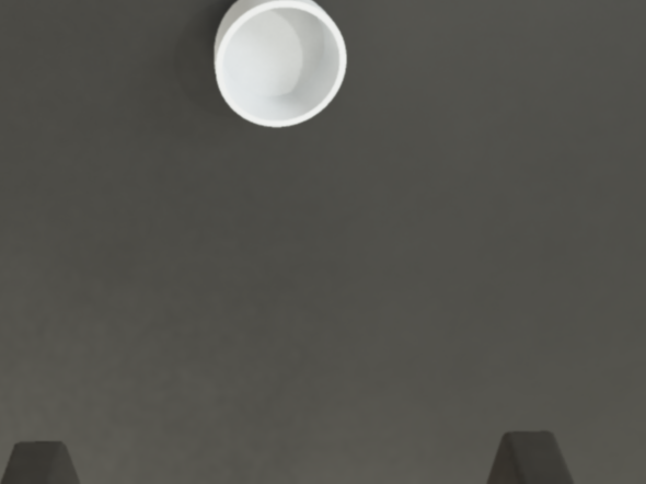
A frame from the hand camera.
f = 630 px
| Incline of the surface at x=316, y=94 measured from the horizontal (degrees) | 88° |
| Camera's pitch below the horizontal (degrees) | 50° |
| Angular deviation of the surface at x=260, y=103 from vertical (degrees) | 6° |
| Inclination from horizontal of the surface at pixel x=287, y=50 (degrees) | 0° |
